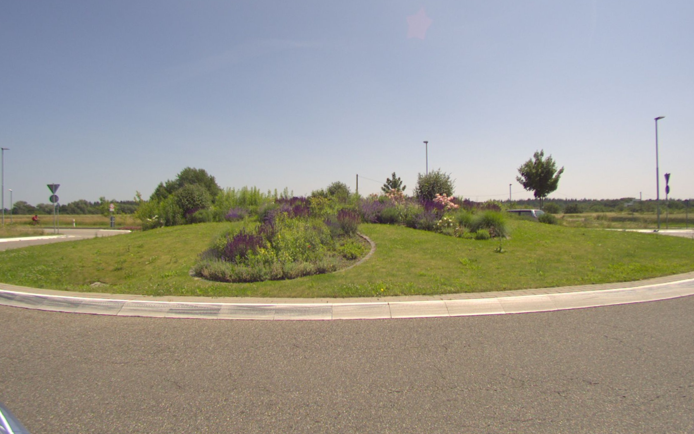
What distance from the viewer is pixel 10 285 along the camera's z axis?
24.4 ft

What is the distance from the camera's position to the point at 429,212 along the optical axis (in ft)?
41.9

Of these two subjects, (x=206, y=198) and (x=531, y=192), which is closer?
(x=206, y=198)

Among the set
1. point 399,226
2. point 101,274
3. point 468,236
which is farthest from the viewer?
point 399,226

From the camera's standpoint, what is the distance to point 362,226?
11.8 metres

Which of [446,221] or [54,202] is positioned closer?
[446,221]

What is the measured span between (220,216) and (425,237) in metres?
10.3

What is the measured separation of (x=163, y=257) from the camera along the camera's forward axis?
10.3m

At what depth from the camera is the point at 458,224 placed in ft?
39.9

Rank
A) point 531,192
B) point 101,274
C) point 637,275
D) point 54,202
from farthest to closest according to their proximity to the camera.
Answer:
point 531,192, point 54,202, point 101,274, point 637,275

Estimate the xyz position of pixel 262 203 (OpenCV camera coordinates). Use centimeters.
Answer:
(-356, -55, 1717)

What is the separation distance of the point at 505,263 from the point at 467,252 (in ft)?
3.49

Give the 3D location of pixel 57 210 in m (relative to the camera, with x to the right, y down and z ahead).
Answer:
(-25.40, -0.57, 35.06)

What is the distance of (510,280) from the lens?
6955mm

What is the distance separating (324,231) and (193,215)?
9.52 metres

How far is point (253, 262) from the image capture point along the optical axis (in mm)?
7844

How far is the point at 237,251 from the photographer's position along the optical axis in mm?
8175

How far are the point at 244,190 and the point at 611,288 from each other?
15.4 meters

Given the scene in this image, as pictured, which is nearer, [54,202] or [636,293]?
[636,293]

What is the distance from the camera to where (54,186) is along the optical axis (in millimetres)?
29924

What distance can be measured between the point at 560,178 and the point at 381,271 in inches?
1477

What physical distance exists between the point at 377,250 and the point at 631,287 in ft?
15.8

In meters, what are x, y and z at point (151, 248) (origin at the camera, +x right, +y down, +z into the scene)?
(-5.45, 0.86, 11.26)
